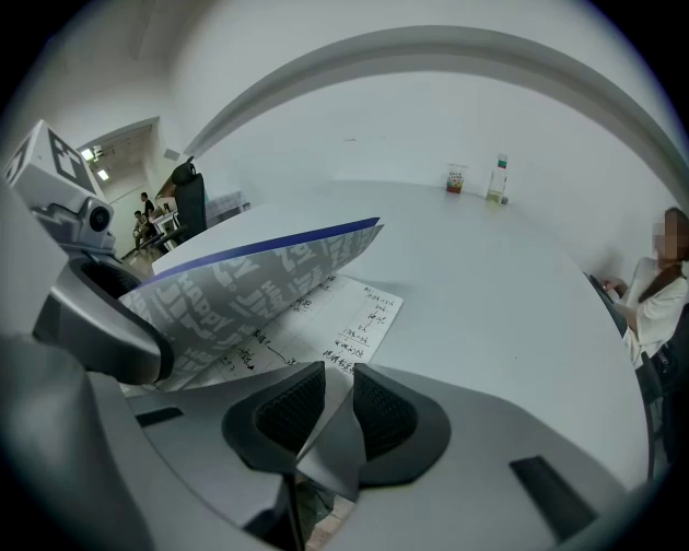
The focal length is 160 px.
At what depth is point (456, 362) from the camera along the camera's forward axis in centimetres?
10.3

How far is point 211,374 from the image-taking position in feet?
0.33

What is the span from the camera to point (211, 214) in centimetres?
119.1

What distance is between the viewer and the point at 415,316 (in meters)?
0.14

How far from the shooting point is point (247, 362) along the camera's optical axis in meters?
0.11

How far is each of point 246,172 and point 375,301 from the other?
1.68 meters

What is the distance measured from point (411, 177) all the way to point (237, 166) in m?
1.49

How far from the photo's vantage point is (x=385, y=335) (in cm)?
12.8

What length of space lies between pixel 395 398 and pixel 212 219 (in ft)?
5.97

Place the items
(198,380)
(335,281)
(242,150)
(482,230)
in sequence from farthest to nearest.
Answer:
(242,150) > (482,230) > (335,281) > (198,380)

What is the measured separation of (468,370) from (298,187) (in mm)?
1295

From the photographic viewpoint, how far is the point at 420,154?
66.3 cm

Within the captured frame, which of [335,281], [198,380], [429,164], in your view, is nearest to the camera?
[198,380]

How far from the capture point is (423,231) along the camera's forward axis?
0.919 ft

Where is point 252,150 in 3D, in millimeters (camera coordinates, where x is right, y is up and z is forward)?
(-731, 1014, 1057)

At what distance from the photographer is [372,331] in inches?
5.15

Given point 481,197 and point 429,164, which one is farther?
point 429,164

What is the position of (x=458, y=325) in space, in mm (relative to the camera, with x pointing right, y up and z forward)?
(101, -43, 127)

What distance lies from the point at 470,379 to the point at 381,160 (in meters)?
0.96

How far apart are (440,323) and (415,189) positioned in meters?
0.66

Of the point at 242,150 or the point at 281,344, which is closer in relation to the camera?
the point at 281,344

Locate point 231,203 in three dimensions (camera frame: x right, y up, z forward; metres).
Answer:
(-1.072, 0.695, 1.339)

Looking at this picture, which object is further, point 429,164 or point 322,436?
point 429,164
